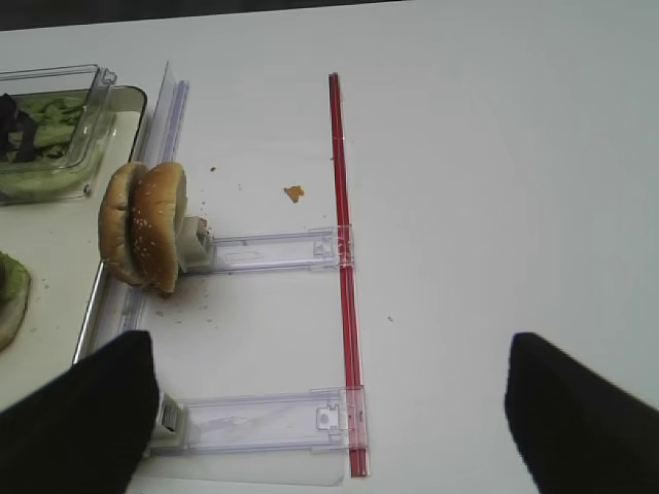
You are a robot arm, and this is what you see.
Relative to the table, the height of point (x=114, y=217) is 0.088 metres.
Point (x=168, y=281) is 0.047 metres above the table.
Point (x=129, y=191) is 0.090 metres above the table.
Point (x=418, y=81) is 0.000 metres above the table.
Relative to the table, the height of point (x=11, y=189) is 0.017 metres.
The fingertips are 0.220 metres off the table.
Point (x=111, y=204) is 0.091 metres above the table.
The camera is 0.335 metres above the table.
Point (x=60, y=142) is 0.020 metres above the table.
